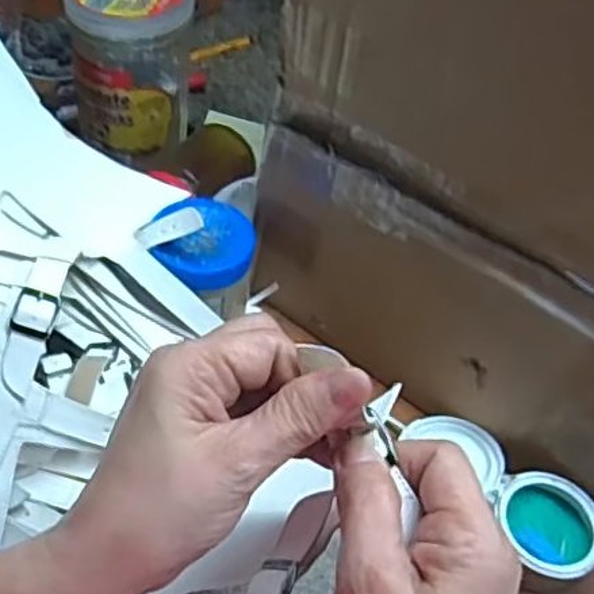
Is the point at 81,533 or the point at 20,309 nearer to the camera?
the point at 81,533

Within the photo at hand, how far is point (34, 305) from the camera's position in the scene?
0.422 meters

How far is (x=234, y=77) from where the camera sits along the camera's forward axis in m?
0.787

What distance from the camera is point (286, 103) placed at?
1.660 feet

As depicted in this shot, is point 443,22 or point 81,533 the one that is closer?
point 81,533

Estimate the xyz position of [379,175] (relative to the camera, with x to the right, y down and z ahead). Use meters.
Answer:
(0.049, -0.075, 0.495)

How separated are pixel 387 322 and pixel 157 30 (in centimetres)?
27.6

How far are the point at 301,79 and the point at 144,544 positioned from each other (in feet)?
1.091

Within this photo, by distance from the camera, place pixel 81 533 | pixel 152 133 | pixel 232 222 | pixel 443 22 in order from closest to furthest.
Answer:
pixel 81 533, pixel 443 22, pixel 232 222, pixel 152 133

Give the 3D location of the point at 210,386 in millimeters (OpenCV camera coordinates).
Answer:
(-30, 31, 258)

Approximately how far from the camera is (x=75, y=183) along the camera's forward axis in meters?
0.523

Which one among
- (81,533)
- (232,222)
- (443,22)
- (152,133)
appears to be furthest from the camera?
(152,133)

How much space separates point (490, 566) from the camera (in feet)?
0.835

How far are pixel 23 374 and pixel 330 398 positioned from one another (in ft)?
0.758

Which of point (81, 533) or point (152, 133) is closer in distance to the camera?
point (81, 533)

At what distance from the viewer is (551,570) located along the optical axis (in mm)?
486

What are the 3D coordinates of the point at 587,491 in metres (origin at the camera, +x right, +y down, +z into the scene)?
(0.189, 0.130, 0.529)

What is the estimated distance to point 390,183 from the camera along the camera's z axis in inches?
19.40

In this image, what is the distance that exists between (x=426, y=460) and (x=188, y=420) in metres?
0.089

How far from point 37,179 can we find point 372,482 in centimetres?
33.8

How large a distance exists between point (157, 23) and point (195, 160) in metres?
0.113

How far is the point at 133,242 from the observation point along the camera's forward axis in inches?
21.02

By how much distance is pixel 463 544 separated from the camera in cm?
25.5
